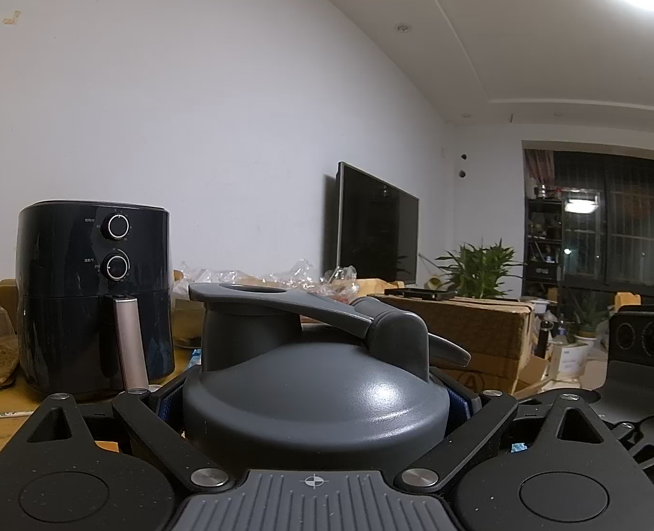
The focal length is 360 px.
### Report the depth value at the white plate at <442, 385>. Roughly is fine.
No white plate visible

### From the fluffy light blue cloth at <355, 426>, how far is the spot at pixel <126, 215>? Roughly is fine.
Not in the image

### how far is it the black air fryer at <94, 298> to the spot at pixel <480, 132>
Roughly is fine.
Approx. 133 inches

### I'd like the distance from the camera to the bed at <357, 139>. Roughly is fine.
No bed in this image

